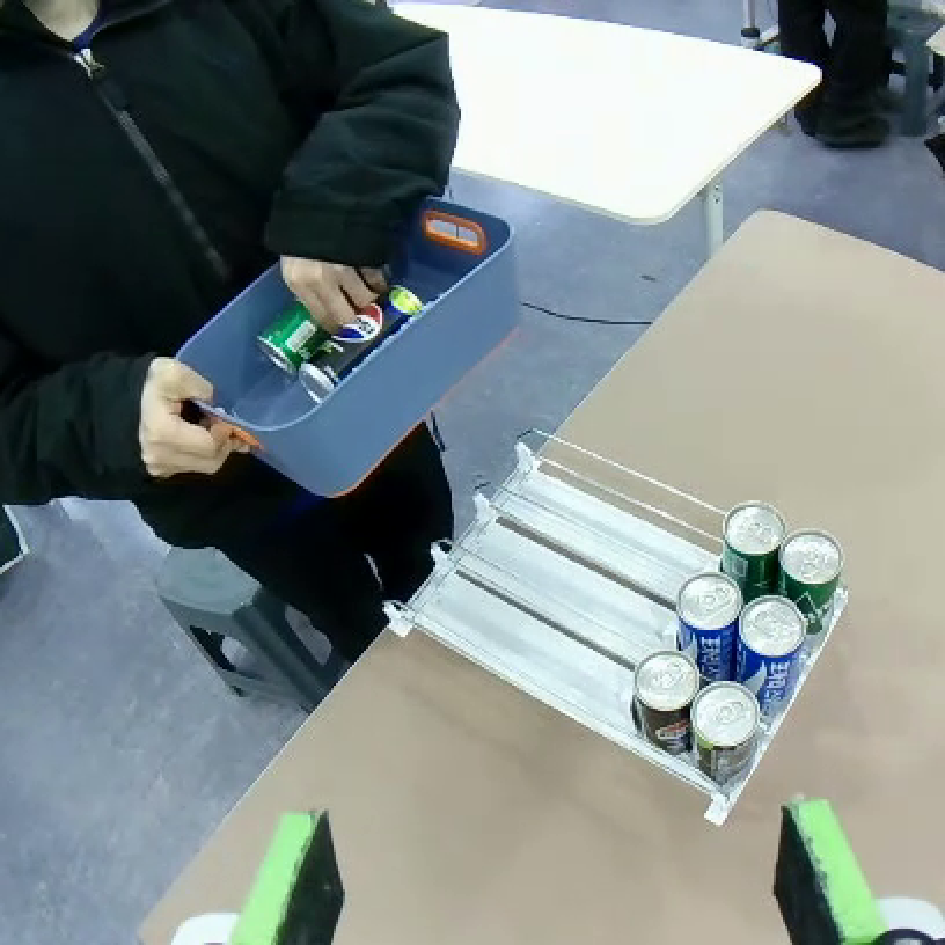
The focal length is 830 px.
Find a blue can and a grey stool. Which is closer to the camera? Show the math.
Blue can: pixel (770, 638), depth ≈ 61.5 cm
Grey stool: pixel (218, 603), depth ≈ 146.6 cm
Depths: 61.5 < 146.6
Closer to the camera: blue can
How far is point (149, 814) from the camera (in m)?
1.707
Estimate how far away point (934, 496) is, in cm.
81.4
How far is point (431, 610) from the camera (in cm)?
83.1
